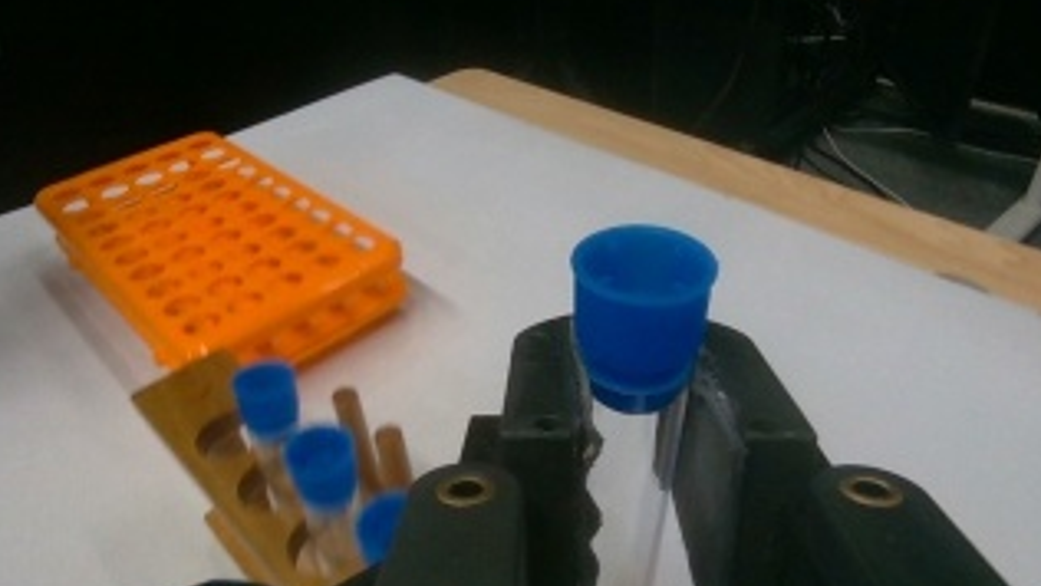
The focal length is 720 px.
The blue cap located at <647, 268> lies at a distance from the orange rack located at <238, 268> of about 353 mm.
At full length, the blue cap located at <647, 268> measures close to 19 mm.
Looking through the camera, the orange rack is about 376 mm away.
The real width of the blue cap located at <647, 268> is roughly 12 mm.
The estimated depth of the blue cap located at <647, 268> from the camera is 72 mm.
